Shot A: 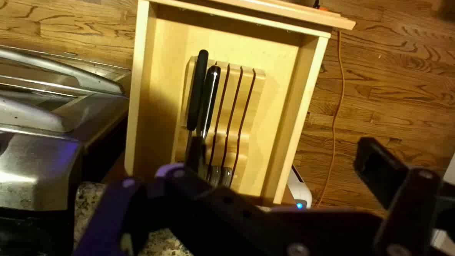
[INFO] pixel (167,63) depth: 19.9 in.
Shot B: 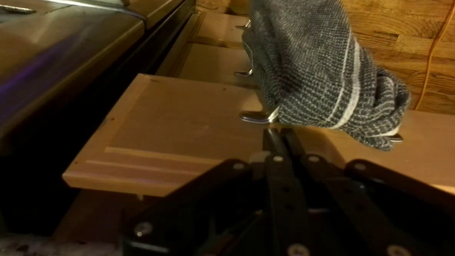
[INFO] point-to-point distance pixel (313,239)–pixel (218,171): 2.1 in.
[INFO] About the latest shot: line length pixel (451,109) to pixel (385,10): 19.5 in.
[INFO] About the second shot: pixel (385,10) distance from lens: 35.4 in.
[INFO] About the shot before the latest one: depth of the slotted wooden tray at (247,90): 19.2 in.
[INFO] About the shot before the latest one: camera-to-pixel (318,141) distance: 55.6 in.
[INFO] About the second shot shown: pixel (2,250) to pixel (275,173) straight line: 5.7 in.
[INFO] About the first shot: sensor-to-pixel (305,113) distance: 18.8 in.
